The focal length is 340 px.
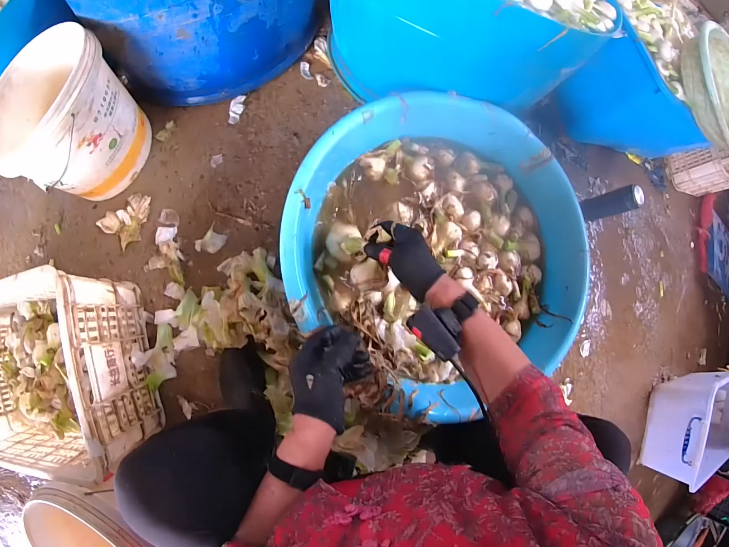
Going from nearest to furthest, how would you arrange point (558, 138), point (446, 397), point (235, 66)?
point (446, 397)
point (235, 66)
point (558, 138)

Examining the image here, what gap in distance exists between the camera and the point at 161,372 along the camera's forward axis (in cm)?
60.0

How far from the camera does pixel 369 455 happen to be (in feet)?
1.84

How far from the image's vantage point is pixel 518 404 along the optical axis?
0.33m

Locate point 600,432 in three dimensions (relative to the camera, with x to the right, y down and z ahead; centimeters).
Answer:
(31.3, 20.5, 33.7)

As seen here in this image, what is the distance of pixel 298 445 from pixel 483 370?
22.1cm

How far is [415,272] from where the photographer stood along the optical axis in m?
0.43

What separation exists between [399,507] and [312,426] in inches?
4.70

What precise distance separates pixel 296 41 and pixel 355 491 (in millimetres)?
850

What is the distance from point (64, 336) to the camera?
338 millimetres

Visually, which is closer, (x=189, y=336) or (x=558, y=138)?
(x=189, y=336)

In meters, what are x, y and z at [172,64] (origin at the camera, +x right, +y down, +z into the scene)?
(-0.372, -0.417, 0.507)

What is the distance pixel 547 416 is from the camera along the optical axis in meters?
0.29

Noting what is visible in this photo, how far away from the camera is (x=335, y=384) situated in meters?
0.33

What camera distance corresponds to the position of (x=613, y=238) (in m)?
0.77

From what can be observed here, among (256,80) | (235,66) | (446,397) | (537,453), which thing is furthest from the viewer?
(256,80)

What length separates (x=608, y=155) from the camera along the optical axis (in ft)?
2.57

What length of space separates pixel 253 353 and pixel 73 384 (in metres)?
0.35

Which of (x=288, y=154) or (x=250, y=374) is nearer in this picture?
(x=250, y=374)

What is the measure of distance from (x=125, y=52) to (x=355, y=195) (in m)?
0.56

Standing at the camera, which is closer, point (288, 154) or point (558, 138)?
point (288, 154)

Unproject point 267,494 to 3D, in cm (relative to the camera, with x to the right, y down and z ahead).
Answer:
(-9.6, 22.7, 28.8)

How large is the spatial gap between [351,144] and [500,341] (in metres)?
0.39
